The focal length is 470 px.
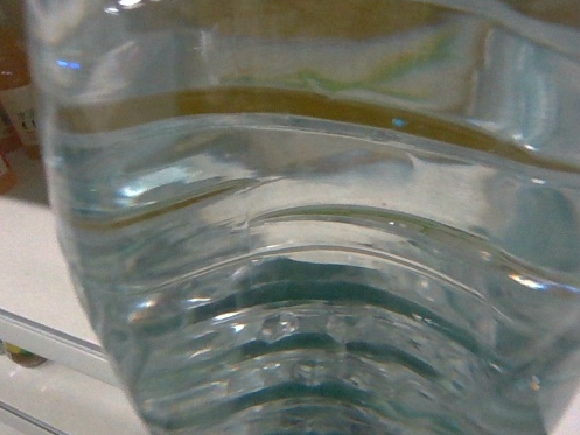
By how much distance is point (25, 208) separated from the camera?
556 millimetres

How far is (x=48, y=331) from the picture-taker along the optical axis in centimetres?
39.9

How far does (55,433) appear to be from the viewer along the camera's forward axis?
62.2 cm

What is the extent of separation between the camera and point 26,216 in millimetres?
542

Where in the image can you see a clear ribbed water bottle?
(328, 300)

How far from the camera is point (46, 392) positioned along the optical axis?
0.67m

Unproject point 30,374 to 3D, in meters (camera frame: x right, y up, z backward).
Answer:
(-0.399, -0.243, -0.694)

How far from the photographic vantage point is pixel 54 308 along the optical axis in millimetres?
413

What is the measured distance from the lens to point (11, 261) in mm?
475

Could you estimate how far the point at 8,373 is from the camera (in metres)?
0.70
